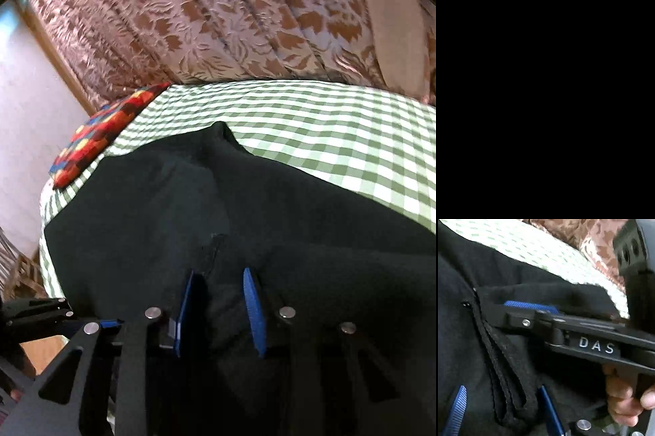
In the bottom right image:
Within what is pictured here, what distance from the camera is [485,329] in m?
0.151

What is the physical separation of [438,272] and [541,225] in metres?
0.480

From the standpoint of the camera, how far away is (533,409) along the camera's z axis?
0.136 meters

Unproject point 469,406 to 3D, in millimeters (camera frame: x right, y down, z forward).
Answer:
(-53, 56, 118)

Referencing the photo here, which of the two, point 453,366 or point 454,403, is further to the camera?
point 453,366

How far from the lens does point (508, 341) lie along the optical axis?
156mm

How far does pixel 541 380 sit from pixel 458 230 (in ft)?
0.885

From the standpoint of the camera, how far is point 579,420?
0.083 m

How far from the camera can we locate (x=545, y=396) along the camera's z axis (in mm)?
105

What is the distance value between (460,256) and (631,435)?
0.204 metres

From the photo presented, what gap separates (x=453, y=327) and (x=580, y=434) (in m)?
0.122

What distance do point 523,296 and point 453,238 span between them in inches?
3.96

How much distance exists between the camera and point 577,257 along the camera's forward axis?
566 millimetres

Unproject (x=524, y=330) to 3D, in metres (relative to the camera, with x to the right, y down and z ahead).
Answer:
(-0.017, 0.002, 0.142)

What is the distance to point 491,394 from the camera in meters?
0.133

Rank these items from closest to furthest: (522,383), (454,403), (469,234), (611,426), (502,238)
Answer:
1. (454,403)
2. (522,383)
3. (611,426)
4. (469,234)
5. (502,238)

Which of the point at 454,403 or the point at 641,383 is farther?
the point at 641,383

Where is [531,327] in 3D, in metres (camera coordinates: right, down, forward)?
(-0.011, 0.000, 0.135)

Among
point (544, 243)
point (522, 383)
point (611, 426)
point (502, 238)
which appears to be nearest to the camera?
point (522, 383)

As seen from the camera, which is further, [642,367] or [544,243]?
[544,243]

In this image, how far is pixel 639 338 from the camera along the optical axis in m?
0.097

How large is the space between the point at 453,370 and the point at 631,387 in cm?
14.7

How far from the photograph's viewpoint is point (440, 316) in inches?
5.33
